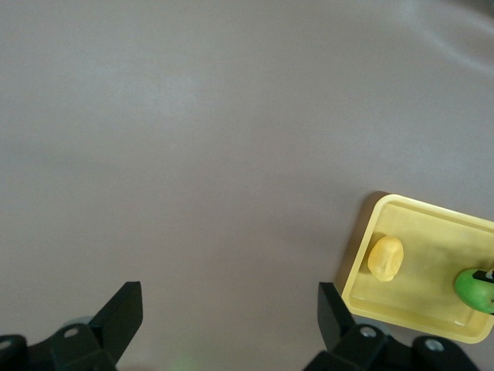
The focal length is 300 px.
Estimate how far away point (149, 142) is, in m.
0.582
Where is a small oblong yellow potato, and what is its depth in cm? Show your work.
Position in the image: (384, 259)
Opposite edges: (376, 278), (396, 237)
Size in pixels = sqrt((396 - 376)^2 + (278 - 237)^2) = 46 px
Physical size ≈ 9.0 cm
Distance = focal length * physical size / size in pixels = 300 * 9.0 / 46 = 58.7 cm
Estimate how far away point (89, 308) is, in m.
0.646
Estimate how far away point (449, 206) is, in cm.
59.4
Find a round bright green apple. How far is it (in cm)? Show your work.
Position in the image: (475, 293)
Opposite edges: (474, 269), (474, 308)
Size in pixels = 308 - 269 = 39 px
Physical size ≈ 7.6 cm
Distance = focal length * physical size / size in pixels = 300 * 7.6 / 39 = 58.5 cm
